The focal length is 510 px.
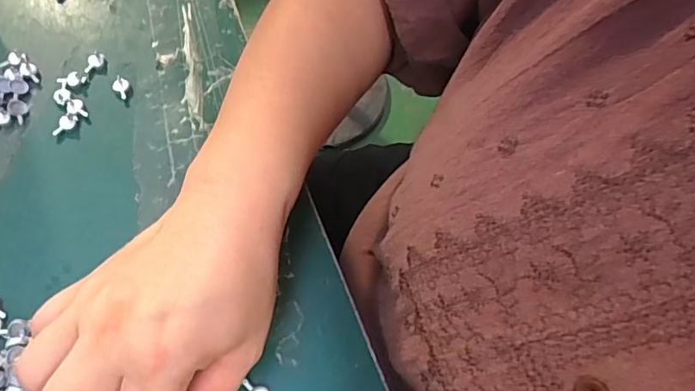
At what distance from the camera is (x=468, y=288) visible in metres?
0.217

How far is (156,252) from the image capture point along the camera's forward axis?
0.206 m

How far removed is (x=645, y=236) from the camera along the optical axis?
18.5cm

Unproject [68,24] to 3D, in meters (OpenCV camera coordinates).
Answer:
(-0.198, -0.121, 0.332)

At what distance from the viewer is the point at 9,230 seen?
0.883ft

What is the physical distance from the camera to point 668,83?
0.183m

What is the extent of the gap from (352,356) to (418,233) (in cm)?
7.9

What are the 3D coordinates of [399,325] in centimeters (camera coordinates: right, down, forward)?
(2.4, 6.5, 26.4)

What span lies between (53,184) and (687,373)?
0.306m

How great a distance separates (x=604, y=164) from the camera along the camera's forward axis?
0.627 ft

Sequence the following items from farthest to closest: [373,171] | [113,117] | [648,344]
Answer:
[373,171] > [113,117] > [648,344]

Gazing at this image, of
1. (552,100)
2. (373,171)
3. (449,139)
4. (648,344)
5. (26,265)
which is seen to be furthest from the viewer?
(373,171)

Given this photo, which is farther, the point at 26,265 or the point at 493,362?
the point at 26,265

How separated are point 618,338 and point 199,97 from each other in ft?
0.847

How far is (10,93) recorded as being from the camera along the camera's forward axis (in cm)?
30.1

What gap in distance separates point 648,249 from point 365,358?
13.8 centimetres

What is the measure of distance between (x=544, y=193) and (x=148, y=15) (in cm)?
29.5

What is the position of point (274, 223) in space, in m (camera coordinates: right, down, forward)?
(-0.033, 0.013, 0.224)

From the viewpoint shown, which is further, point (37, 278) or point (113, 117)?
point (113, 117)

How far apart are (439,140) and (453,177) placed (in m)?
0.026

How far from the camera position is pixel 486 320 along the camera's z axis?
0.696 feet

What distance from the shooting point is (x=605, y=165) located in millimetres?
191

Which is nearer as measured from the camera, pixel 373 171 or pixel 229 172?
pixel 229 172
